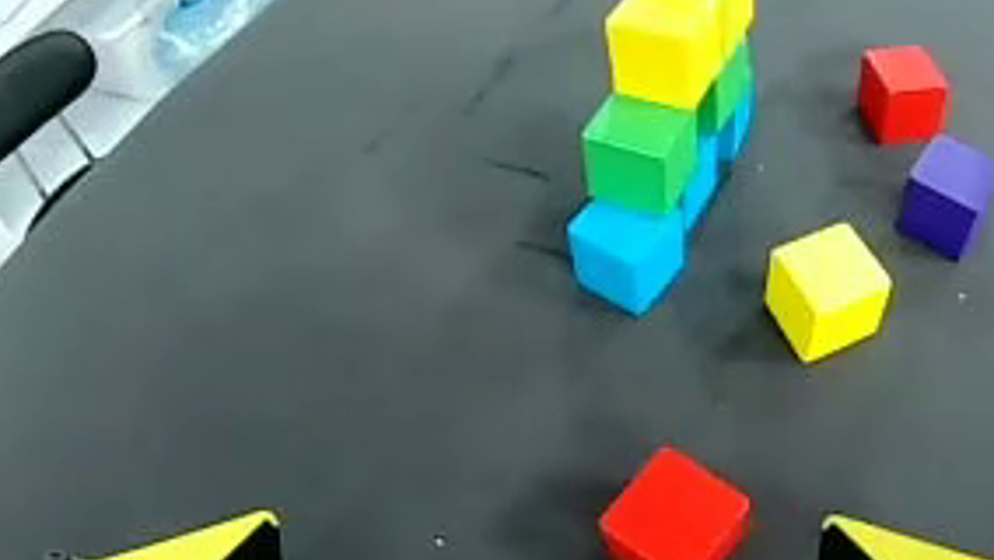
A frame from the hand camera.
Q: Tell me how far into the scene the red cube at (677,519) sits, measured from the camera. Measure in centimeters.
A: 18.7
Q: need width of the green cube at (638,145)
Measure in centimeters.
A: 3.6
Q: Range to the purple cube at (950,187) (centimeters)?
A: 24.1
Q: Estimate, in the real 3D scene, the distance from the purple cube at (950,187) to the yellow cube at (827,278). Measure in centimeters.
A: 6.7
